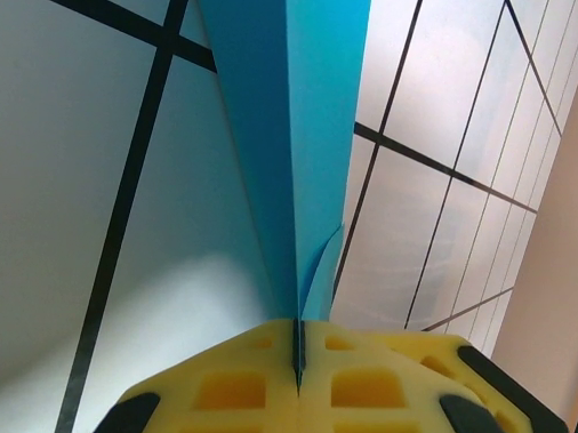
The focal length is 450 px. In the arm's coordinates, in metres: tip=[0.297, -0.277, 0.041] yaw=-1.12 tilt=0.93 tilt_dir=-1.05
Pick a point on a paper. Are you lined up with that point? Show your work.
Paper: pixel (295, 74)
Going straight down, the gripper lands at: (195, 286)
Offset right in the picture ≈ 0.024 m
Offset up in the picture ≈ 0.050 m
Picture right, in the arm's axes = (cos(yaw), sin(yaw)) = (cos(-1.12), sin(-1.12)) = (0.436, -0.900)
Picture up, in the arm's axes = (-sin(yaw), cos(yaw)) = (0.900, 0.436)
Move = offset right × picture right + offset up × picture up = 0.024 × (0.436, -0.900) + 0.050 × (0.900, 0.436) = (0.055, 0.000) m
New position = tip + move = (0.297, -0.277) + (0.055, 0.000) = (0.352, -0.277) m
Distance to move = √(0.055² + 0.000²) = 0.055 m
Lined up (within 0.02 m)? 0.055 ≥ 0.02, so no
